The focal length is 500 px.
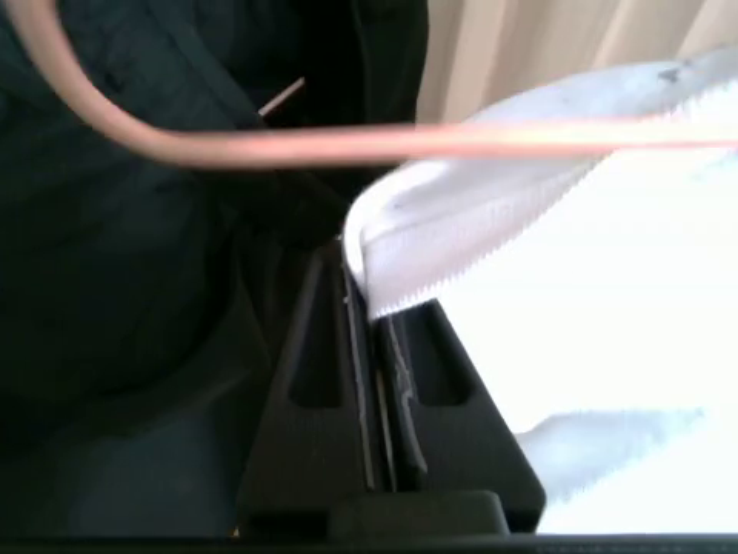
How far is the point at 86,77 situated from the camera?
16.9cm

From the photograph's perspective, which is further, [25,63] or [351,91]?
[351,91]

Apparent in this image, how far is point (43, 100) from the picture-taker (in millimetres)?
165

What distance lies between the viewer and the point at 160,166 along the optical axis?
19.6cm

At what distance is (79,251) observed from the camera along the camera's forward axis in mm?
180

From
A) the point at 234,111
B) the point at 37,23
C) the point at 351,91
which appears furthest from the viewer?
the point at 351,91

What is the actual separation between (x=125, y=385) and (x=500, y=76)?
656 millimetres

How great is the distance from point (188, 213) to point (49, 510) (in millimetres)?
150

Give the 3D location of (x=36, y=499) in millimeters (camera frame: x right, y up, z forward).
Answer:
(-150, -100, 208)

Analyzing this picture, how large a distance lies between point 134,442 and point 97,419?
0.070ft

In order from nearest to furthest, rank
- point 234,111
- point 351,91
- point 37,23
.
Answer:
point 37,23
point 234,111
point 351,91

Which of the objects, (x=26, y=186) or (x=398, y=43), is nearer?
(x=26, y=186)

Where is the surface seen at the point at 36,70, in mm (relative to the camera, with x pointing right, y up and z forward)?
(-117, 73, 163)

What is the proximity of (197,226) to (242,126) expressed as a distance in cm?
4.7

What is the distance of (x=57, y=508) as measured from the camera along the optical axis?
0.212m

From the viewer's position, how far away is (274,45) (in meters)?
0.307

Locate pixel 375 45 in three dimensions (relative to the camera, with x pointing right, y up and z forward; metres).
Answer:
(0.004, 0.154, 0.331)

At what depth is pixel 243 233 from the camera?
23.3cm

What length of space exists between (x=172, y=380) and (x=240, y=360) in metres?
0.032

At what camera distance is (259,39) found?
11.62 inches

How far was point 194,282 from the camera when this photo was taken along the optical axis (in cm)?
21.4

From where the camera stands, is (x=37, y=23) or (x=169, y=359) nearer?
(x=37, y=23)

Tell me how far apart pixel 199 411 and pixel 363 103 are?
0.196 meters
